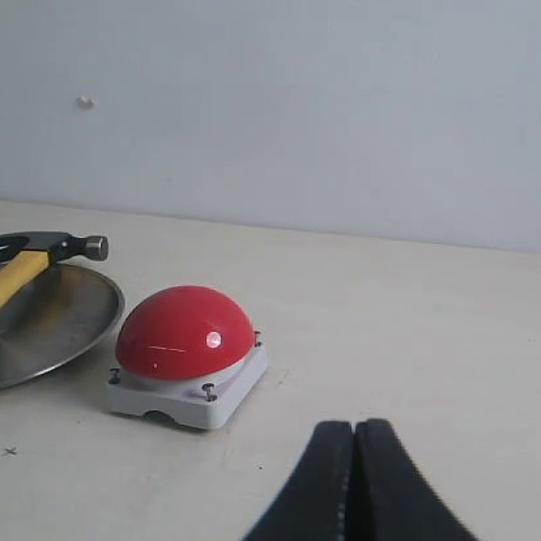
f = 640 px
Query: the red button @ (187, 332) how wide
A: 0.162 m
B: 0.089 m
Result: B: 0.089 m
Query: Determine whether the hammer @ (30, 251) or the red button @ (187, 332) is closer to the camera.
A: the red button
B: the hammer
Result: A: the red button
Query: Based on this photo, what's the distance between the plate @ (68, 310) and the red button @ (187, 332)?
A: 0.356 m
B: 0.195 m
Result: B: 0.195 m
